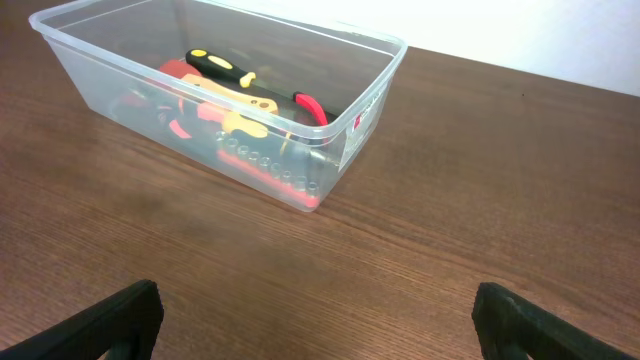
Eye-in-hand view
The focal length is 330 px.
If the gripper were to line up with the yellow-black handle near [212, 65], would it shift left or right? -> left
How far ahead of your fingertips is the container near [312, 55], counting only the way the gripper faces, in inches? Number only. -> 13.0
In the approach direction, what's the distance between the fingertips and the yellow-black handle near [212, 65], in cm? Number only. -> 36.9
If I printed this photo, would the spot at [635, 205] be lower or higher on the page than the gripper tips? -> higher
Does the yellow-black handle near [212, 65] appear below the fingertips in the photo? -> no
